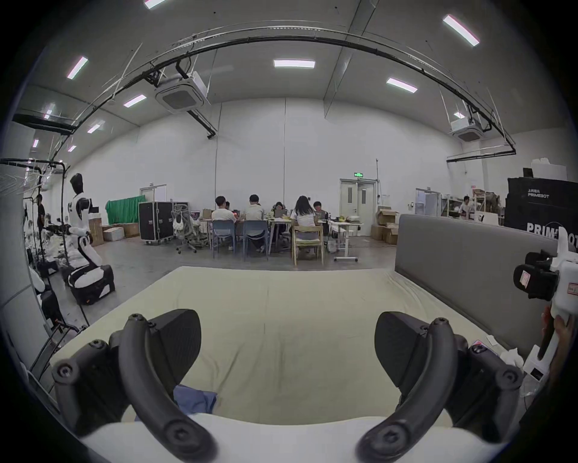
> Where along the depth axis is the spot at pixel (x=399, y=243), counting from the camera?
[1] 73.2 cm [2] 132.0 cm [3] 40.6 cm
2
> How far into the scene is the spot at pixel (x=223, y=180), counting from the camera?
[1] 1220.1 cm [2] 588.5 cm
2
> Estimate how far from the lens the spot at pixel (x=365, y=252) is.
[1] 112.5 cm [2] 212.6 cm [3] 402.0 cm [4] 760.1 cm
3
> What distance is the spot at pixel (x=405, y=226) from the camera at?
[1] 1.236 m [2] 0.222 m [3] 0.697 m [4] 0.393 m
1
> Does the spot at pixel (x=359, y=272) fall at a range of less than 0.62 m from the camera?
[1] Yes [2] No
2
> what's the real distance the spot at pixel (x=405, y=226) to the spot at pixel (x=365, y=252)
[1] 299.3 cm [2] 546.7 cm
1
